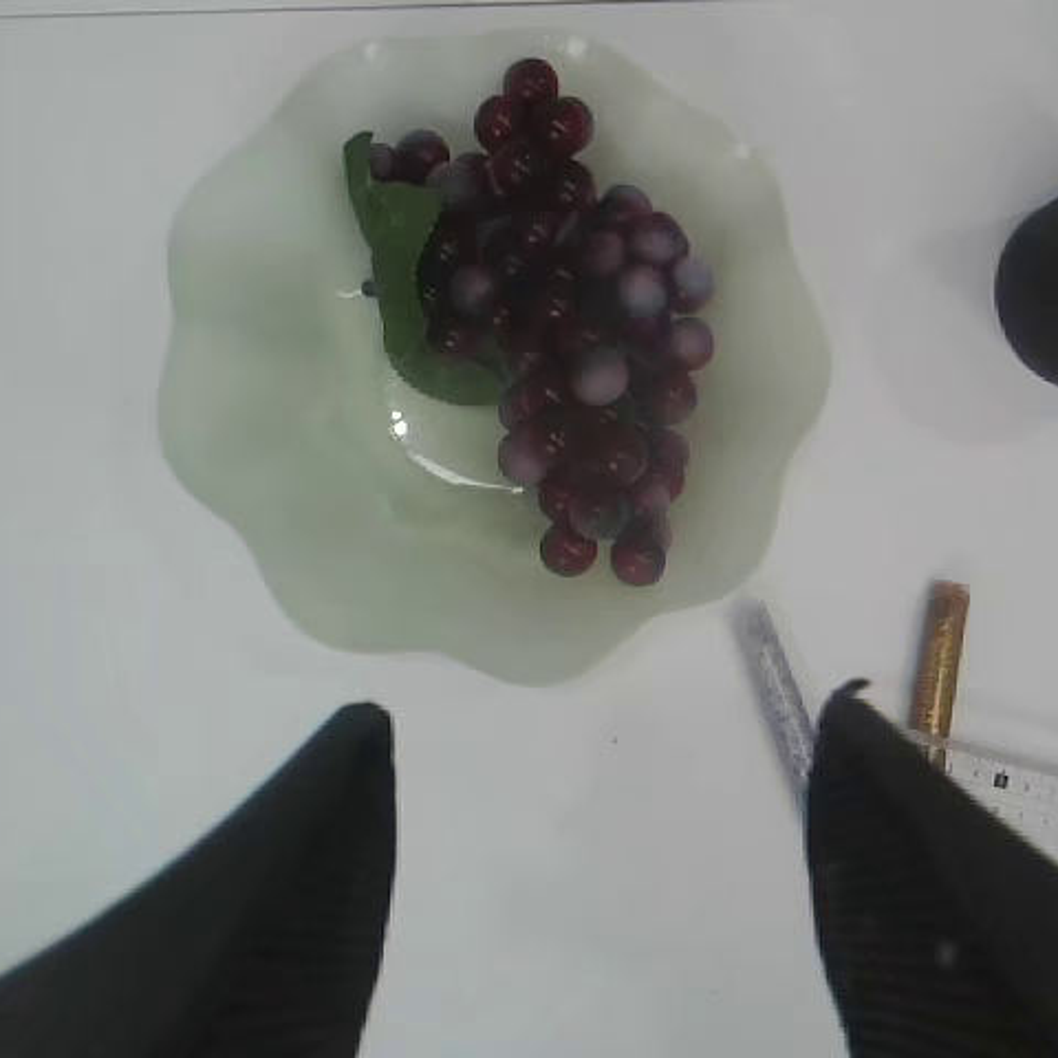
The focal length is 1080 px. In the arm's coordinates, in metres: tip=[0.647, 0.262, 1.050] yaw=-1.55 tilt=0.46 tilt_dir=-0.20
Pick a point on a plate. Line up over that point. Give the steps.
Plate: at (274, 510)
Where the gripper would land: (516, 653)
Gap right in the picture: about -0.079 m
Gap up in the picture: about 0.046 m
Picture right, in the arm's axes = (cos(yaw), sin(yaw)) = (cos(-1.55), sin(-1.55)) = (0.021, -1.000)
Picture up, in the arm's axes = (-sin(yaw), cos(yaw)) = (1.000, 0.021)
Move = gap right * picture right + gap up * picture up = -0.079 * (0.021, -1.000) + 0.046 * (1.000, 0.021) = (0.044, 0.080) m
Goal = tip + move = (0.647, 0.262) + (0.044, 0.080) = (0.691, 0.342) m
Distance to move = sqrt(0.044^2 + 0.080^2) = 0.091 m
Lined up before moving (within 0.02 m)? 0.091 >= 0.02, so no
